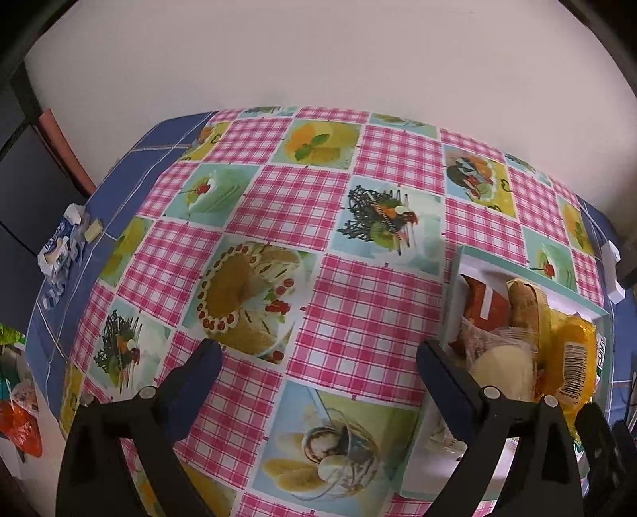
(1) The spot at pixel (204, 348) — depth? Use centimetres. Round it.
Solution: 9 cm
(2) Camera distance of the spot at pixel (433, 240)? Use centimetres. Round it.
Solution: 25 cm
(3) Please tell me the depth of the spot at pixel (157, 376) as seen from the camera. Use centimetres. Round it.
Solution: 20 cm
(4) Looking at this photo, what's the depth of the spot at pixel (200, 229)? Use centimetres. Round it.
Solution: 28 cm
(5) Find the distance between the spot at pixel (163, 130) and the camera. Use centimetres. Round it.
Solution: 45 cm
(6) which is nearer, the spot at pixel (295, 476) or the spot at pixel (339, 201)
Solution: the spot at pixel (295, 476)
